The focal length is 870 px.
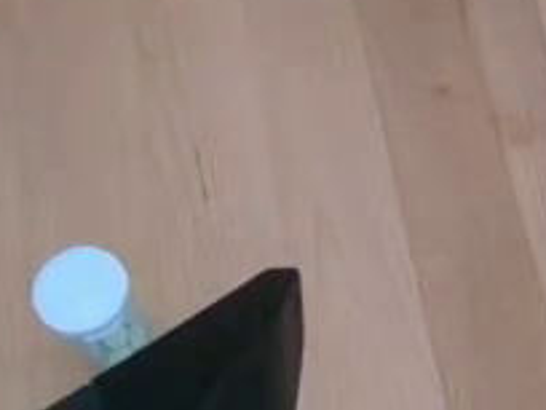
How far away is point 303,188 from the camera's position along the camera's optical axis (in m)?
0.350

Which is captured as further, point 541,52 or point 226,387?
point 541,52

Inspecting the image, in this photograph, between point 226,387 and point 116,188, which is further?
point 116,188

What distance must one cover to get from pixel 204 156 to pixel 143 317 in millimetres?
68

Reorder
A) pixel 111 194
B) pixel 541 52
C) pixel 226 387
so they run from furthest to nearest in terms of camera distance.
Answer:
pixel 541 52 > pixel 111 194 > pixel 226 387

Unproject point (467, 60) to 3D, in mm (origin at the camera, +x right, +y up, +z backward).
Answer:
(86, 64, -372)

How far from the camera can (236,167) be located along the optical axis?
0.354 m

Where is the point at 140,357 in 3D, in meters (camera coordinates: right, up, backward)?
(-0.011, -0.014, -0.082)

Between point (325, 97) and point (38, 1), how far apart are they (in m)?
0.127

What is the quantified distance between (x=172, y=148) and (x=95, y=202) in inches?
1.40

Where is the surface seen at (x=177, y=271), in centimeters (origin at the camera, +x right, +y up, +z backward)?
(-3.3, -2.5, -33.8)

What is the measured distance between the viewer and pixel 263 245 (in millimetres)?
341

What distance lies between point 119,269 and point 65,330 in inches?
0.89

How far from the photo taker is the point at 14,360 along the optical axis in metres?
0.328

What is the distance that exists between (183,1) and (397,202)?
0.130 m

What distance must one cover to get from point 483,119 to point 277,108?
88 millimetres

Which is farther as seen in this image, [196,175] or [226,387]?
[196,175]

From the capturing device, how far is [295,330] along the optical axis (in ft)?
0.328

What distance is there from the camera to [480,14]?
381 millimetres

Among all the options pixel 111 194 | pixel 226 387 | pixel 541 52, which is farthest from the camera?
pixel 541 52

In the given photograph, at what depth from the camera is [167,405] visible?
0.235 feet

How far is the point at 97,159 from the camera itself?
0.357 meters

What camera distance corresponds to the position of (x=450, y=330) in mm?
326
